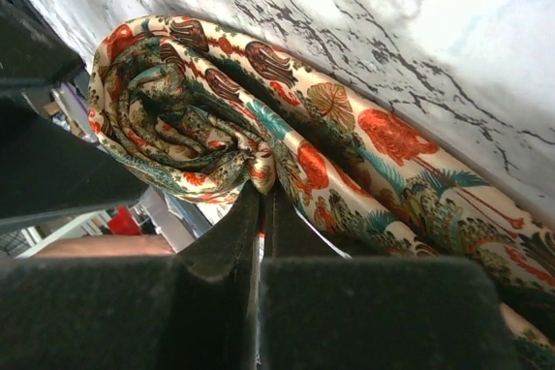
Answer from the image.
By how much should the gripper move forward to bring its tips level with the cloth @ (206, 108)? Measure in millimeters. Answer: Estimated 14 mm.
